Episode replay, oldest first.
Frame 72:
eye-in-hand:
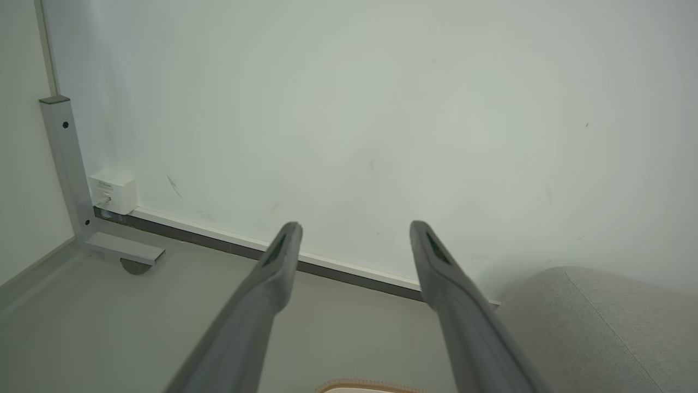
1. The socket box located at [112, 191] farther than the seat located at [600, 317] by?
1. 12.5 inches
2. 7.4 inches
2.
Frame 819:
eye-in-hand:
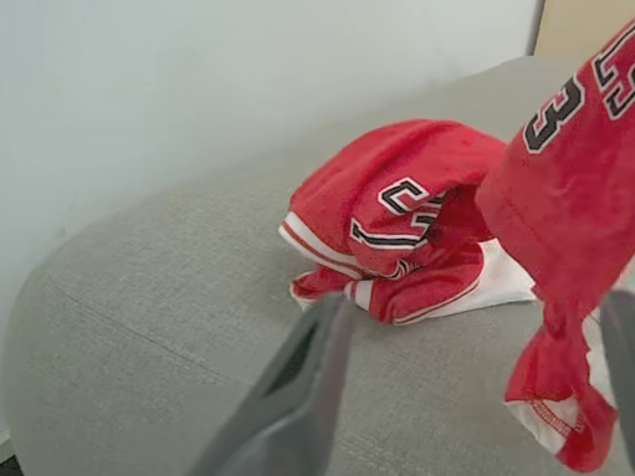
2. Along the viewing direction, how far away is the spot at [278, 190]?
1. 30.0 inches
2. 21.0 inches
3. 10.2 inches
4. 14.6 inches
2.
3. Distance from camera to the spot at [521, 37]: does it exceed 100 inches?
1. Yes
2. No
2.
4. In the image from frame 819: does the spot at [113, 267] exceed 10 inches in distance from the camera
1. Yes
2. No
1.
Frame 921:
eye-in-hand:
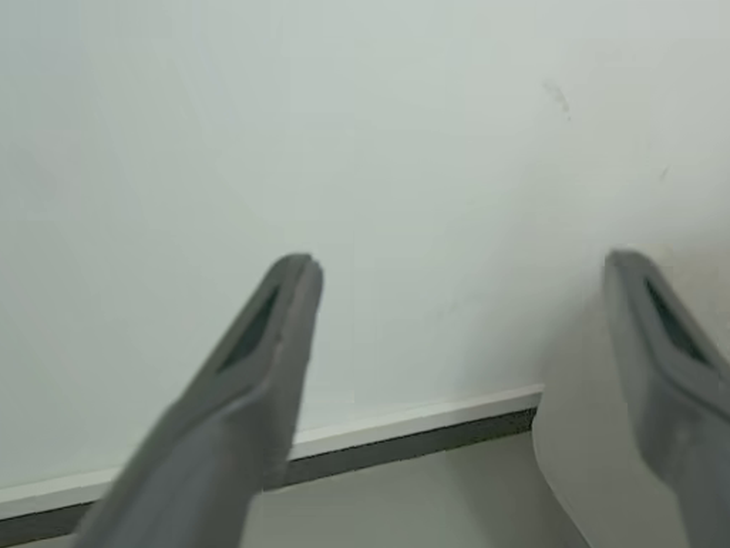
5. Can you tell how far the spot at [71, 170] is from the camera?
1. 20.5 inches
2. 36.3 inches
1.
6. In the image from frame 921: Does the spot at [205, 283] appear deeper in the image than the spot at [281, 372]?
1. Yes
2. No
1.
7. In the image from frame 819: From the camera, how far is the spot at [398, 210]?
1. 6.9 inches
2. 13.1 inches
2.
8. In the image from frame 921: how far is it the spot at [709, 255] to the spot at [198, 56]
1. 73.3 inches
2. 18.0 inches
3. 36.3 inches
2.
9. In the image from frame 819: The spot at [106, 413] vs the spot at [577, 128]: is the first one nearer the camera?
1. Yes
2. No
2.
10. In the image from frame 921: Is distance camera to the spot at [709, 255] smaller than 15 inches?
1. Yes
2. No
2.
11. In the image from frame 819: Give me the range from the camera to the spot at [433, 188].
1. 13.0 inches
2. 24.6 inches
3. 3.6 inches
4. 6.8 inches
1.
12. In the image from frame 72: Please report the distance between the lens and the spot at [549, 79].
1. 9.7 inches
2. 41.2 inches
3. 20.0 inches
3.
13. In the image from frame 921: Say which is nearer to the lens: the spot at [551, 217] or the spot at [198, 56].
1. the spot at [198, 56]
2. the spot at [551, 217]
1.
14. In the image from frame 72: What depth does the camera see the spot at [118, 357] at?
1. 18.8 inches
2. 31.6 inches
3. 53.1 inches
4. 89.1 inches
1.
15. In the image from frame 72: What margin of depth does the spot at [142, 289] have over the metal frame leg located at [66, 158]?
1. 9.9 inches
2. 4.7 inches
2.
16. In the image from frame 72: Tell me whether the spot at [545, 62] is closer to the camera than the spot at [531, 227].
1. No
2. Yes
2.
